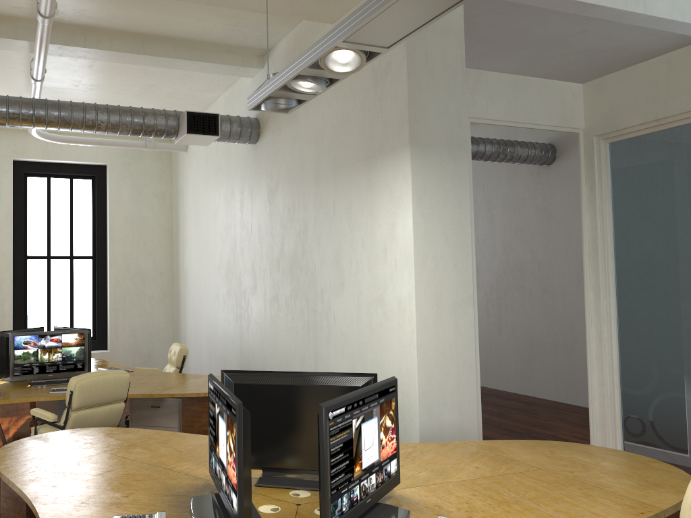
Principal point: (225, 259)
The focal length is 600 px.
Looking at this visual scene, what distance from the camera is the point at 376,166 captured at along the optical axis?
4863 mm

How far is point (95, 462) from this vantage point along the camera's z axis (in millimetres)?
3430

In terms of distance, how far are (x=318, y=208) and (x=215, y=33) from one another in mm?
2249

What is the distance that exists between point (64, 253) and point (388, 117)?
577 inches

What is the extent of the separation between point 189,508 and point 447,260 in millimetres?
2817

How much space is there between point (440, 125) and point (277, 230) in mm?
2464

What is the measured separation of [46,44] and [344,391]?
4.38 m

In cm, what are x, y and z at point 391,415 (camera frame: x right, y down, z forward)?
(76, 72, 276)

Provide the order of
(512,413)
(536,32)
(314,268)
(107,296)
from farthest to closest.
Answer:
(107,296) → (512,413) → (536,32) → (314,268)

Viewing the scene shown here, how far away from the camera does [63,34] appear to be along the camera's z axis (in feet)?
20.6

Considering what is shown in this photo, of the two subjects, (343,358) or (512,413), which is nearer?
(343,358)

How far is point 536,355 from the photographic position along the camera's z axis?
903cm

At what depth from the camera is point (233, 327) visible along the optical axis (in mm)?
7970

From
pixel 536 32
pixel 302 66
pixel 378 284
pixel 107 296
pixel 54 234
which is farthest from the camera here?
pixel 54 234

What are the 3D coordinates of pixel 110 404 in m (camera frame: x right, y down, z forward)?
(-1.02, 1.29, 5.29)

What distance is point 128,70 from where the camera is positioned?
24.4ft

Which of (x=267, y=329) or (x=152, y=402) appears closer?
(x=152, y=402)

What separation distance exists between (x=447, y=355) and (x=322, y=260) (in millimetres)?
1598

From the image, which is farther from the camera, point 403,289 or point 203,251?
point 203,251

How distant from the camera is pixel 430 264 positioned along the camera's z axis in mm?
4464

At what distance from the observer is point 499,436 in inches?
267

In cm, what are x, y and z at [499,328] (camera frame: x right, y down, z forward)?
(444, 114, 973)

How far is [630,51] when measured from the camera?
278 inches
